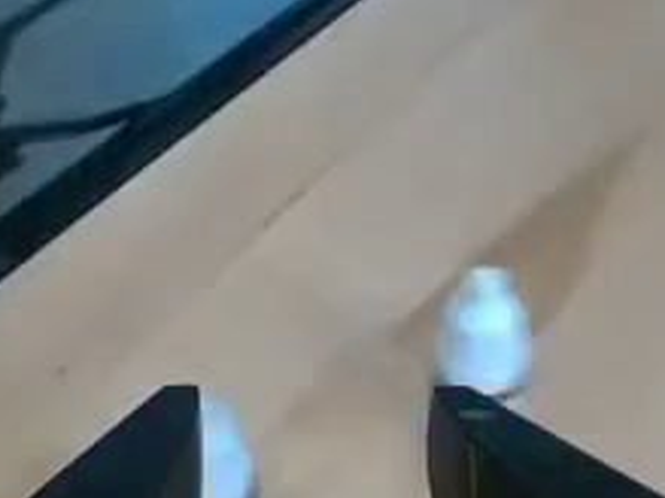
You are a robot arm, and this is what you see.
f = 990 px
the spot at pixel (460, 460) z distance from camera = 3.7 in
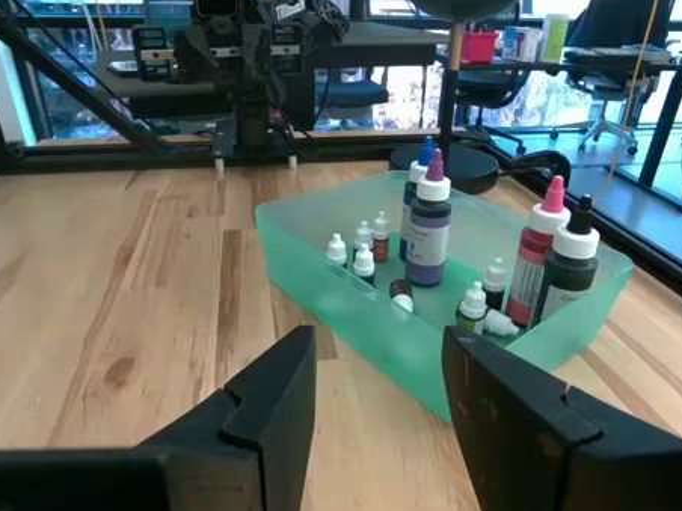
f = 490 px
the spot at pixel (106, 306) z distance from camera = 16.0 in
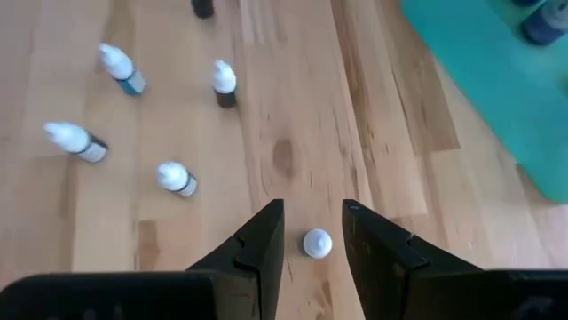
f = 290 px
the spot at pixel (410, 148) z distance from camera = 9.5 in
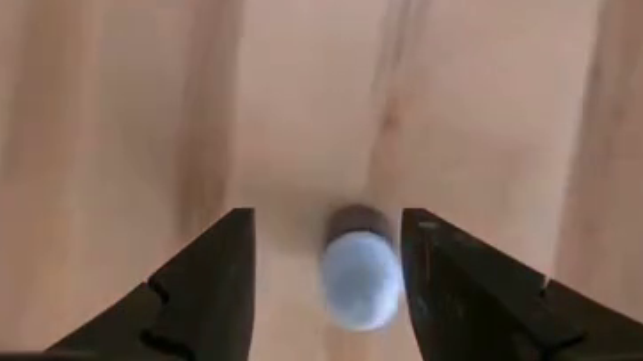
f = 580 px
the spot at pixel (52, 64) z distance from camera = 6.0 in
